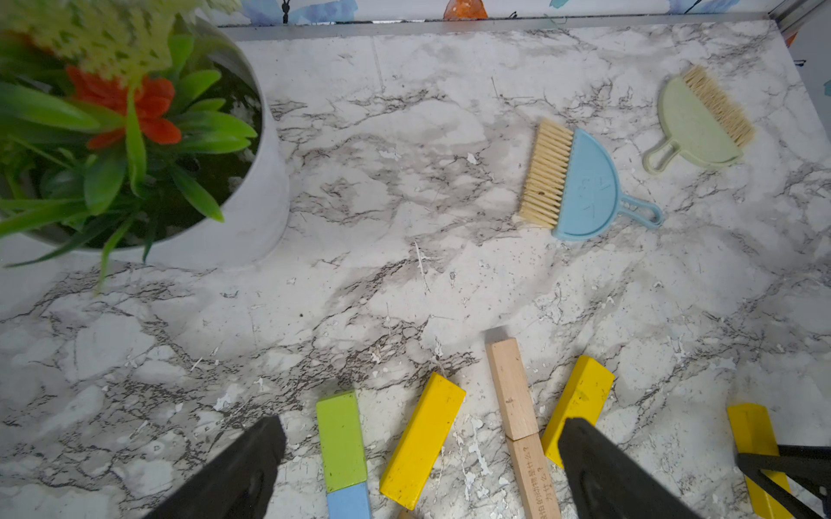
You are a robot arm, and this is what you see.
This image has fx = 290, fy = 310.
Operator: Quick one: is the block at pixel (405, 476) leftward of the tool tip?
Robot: Yes
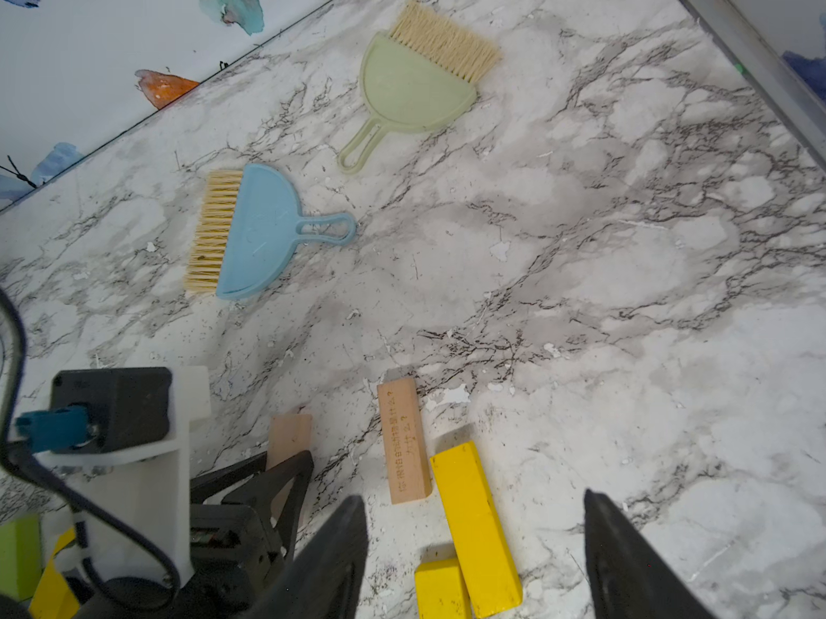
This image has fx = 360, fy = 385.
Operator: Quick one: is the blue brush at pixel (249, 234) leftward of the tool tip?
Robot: Yes
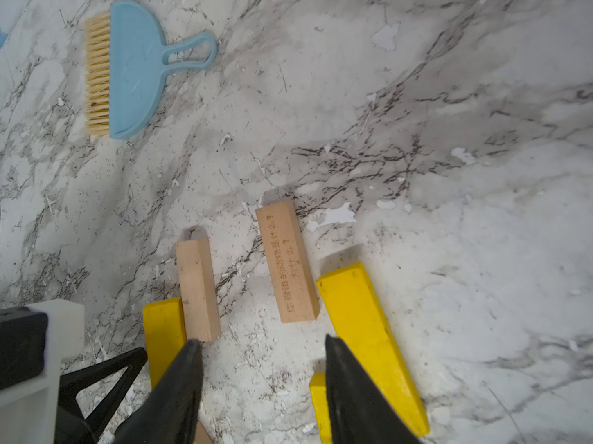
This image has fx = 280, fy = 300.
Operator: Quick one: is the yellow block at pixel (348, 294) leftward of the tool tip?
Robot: No
